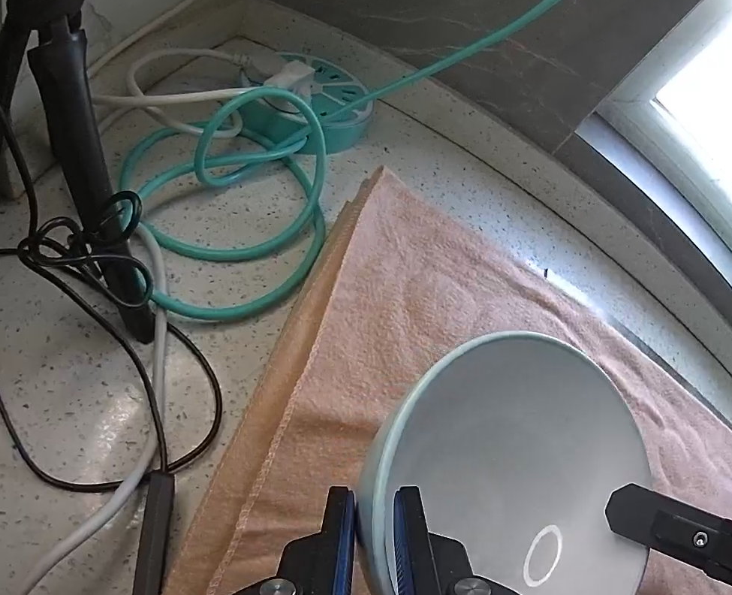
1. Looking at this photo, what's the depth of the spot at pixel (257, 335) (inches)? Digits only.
10.0
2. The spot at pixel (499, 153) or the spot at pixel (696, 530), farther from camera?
spot at pixel (499, 153)
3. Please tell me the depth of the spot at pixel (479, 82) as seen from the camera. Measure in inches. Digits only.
15.8
